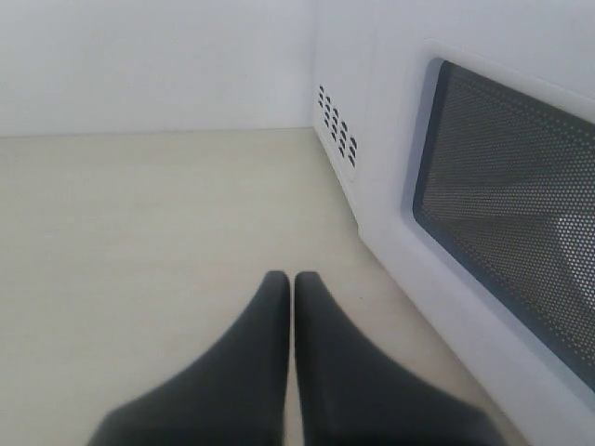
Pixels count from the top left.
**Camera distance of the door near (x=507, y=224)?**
Approximately 26.8 centimetres.

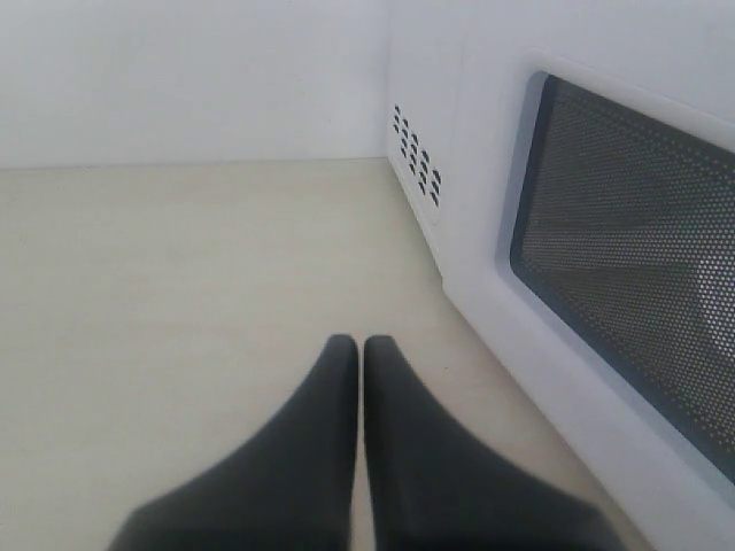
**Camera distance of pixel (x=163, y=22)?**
Approximately 57.4 centimetres.

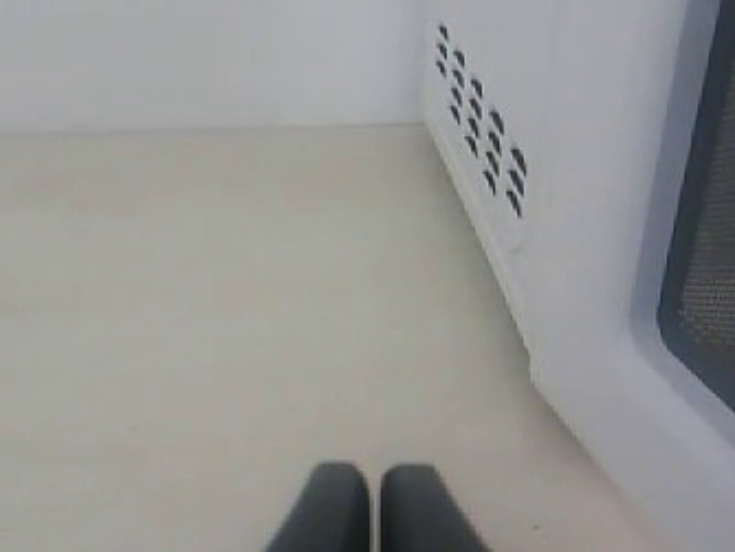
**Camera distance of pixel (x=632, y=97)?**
Approximately 35.4 centimetres.

